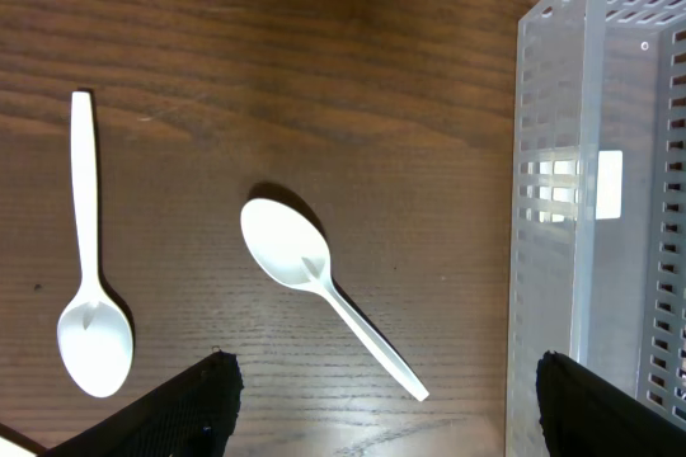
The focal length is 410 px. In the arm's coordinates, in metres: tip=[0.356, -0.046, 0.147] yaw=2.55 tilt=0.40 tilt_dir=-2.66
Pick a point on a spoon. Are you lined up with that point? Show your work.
Spoon: at (286, 243)
Spot straight below the gripper: (330, 259)
Gap right in the image ≈ -0.025 m
Gap up in the image ≈ 0.011 m
Image right, in the arm's axes = (cos(yaw), sin(yaw)) = (cos(2.55), sin(2.55)) = (-0.830, 0.558)
Image up, in the arm's axes = (-sin(yaw), cos(yaw)) = (-0.558, -0.830)
Move = gap right · image right + gap up · image up = -0.025 · (-0.830, 0.558) + 0.011 · (-0.558, -0.830) = (0.015, -0.023) m
Target = tip + move = (0.356, -0.046) + (0.015, -0.023) = (0.371, -0.069) m
Distance to move = √(0.015² + (-0.023)²) = 0.027 m
Lined up (within 0.02 m)? 0.027 ≥ 0.02, so no
